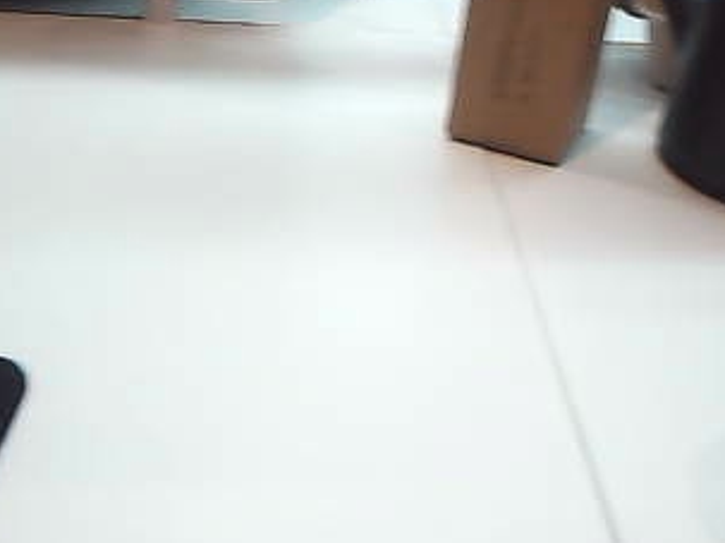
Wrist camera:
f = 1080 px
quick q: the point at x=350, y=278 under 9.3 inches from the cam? No.
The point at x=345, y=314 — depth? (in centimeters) 43.9
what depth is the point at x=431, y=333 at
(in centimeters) 43.0
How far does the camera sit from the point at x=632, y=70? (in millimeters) 732
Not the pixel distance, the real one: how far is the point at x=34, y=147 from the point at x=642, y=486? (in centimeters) 35.7
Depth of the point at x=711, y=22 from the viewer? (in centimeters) 55.3
